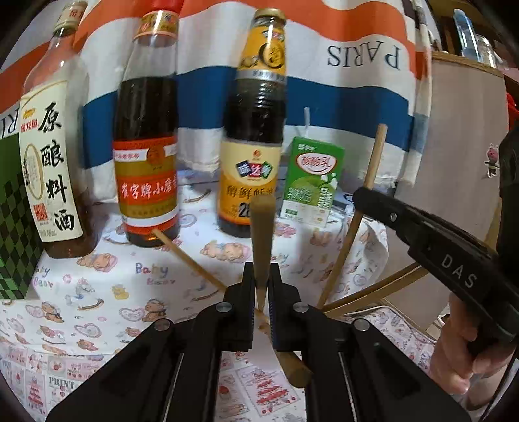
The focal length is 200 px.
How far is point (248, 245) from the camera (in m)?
0.202
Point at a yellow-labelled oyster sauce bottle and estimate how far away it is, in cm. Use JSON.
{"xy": [250, 169], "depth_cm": 17.5}
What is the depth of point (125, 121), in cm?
11.9
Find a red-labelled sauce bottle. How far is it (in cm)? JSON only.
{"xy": [148, 182], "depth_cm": 14.3}
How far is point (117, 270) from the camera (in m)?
0.137
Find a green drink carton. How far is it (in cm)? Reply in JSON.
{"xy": [311, 182], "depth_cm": 23.6}
